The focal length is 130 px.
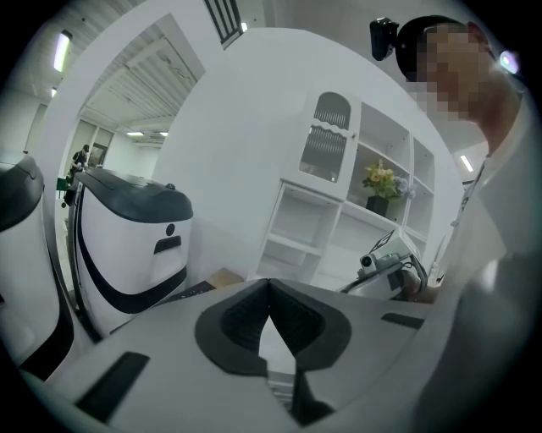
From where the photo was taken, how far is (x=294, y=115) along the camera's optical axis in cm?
77.4

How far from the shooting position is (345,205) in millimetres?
540

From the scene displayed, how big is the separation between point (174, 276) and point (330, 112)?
114.1cm

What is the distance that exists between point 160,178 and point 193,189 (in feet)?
1.357

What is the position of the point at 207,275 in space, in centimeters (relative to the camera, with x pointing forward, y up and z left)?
(81.6, -42.8, 44.3)

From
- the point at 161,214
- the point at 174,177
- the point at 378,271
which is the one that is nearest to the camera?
the point at 378,271

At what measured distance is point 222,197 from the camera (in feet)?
2.692

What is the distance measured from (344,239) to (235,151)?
3.023 feet

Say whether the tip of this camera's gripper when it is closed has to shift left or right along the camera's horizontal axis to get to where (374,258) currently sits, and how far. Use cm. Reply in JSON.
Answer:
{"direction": "right", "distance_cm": 17.5}

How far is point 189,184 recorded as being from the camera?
85.0 centimetres

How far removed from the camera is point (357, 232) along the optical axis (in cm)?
71.4

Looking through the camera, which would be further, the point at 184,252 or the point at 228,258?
the point at 228,258

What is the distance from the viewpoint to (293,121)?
775 mm

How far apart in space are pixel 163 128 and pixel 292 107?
155.69 inches

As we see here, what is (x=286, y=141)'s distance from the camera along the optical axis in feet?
2.562

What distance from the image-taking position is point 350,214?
0.666 meters

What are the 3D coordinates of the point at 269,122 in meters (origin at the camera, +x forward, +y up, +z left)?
(0.791, 0.665, 0.002)

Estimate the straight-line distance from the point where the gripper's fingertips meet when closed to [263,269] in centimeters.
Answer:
68.0

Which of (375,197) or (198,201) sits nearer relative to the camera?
(375,197)

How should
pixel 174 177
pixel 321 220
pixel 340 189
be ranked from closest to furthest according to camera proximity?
pixel 340 189
pixel 321 220
pixel 174 177

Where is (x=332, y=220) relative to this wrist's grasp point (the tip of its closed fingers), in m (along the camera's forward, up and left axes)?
(0.439, 0.032, -0.276)

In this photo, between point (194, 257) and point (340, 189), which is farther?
point (194, 257)

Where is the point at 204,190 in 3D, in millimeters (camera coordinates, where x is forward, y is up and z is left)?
(834, 175, 459)

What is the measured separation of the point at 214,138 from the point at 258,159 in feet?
1.324

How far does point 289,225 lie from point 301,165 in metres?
0.361

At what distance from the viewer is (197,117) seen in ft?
2.831

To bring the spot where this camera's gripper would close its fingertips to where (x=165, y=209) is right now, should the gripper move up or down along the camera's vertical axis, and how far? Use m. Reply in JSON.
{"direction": "up", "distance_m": 0.078}
